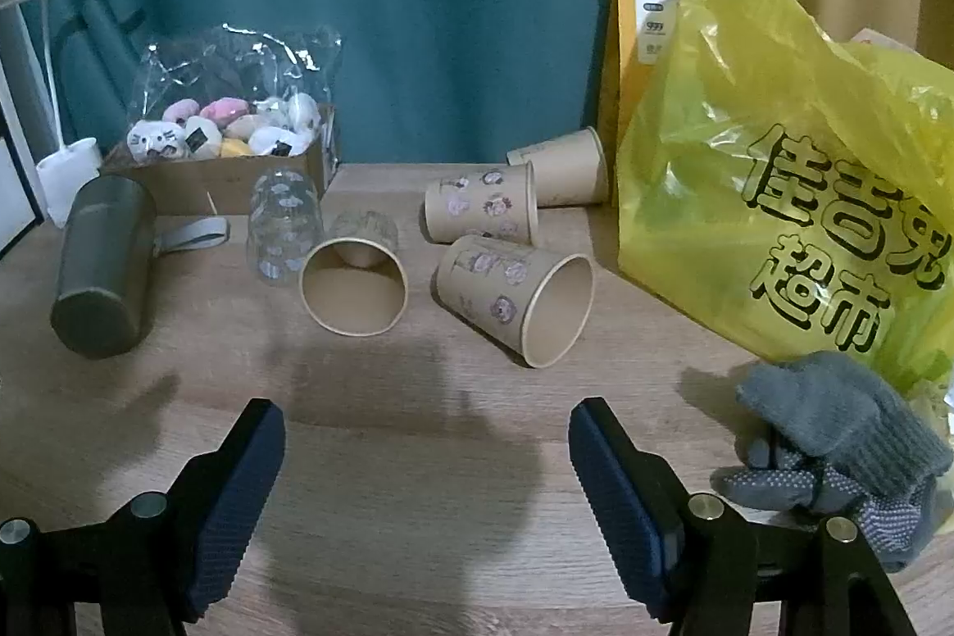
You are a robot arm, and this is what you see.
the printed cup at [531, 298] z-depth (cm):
27.4
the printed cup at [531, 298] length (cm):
10.3
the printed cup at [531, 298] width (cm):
6.0
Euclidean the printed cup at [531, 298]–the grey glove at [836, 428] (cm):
18.6
